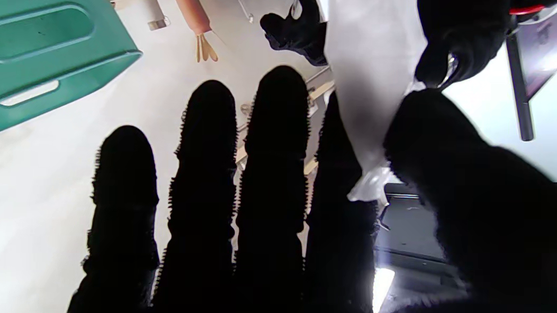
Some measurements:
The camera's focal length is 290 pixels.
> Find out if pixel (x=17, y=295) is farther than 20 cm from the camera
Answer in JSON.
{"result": true}
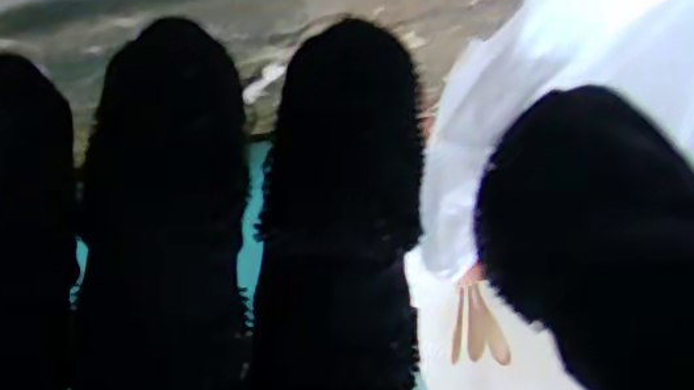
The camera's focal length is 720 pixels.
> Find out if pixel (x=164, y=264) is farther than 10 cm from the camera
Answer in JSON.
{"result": false}
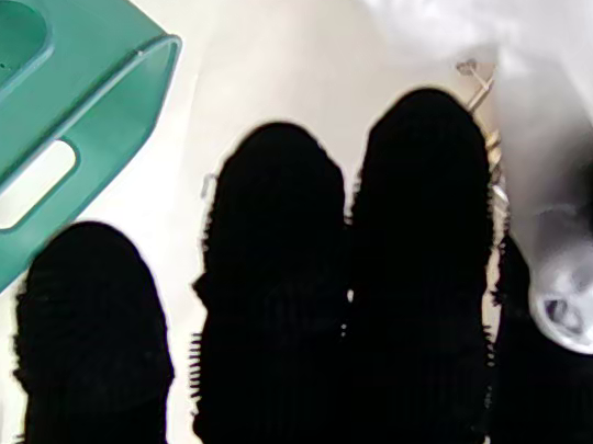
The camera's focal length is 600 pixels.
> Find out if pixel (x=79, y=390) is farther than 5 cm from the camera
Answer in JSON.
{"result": true}
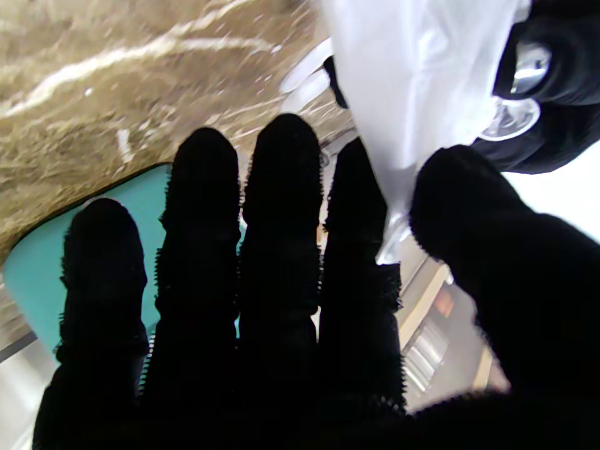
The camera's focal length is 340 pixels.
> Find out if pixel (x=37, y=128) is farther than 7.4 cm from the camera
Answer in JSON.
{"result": true}
